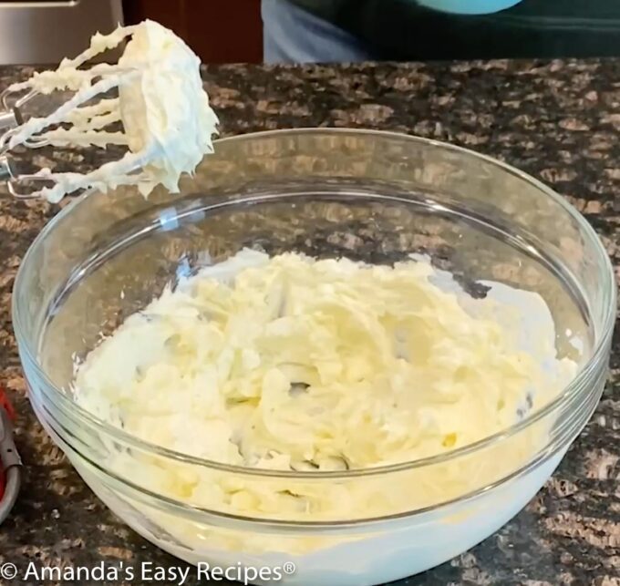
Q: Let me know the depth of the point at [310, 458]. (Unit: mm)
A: approximately 693 mm
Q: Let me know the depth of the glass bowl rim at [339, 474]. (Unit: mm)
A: approximately 575 mm
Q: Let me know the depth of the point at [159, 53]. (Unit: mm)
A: approximately 636 mm
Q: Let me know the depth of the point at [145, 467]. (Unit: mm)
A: approximately 604 mm
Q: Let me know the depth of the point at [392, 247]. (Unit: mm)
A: approximately 825 mm
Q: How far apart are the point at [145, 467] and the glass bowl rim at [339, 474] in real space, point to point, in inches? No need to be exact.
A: approximately 3 in
